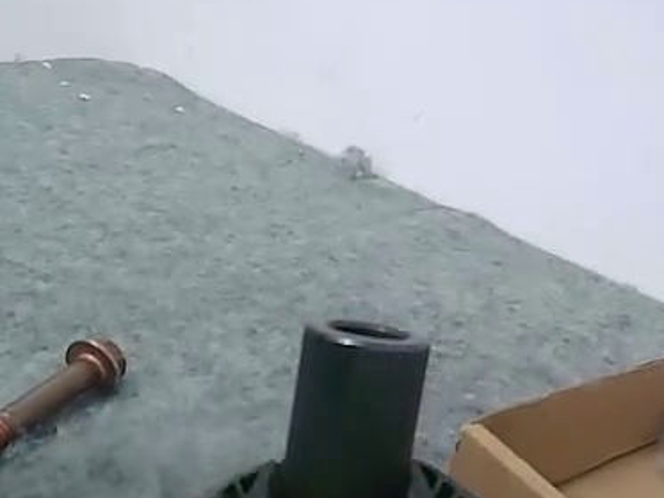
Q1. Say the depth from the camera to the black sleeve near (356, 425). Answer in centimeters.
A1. 11.2cm

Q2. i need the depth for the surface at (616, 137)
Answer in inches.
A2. 17.3in

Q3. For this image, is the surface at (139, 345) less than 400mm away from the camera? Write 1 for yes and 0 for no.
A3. 1

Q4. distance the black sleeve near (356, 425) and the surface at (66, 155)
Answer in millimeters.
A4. 384mm

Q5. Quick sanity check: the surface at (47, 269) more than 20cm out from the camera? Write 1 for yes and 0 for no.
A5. 1

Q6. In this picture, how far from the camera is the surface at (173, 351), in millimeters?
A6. 294mm

